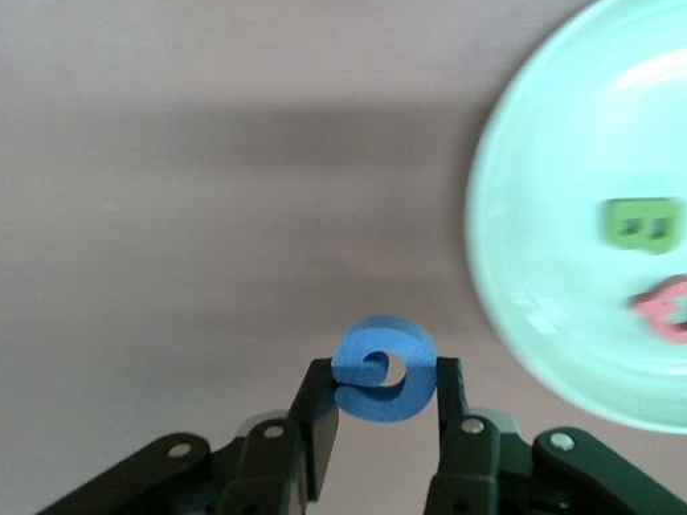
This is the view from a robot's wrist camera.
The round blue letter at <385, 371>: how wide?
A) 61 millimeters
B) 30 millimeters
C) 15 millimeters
B) 30 millimeters
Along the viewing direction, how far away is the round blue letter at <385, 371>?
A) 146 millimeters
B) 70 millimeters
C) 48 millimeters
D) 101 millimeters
A) 146 millimeters
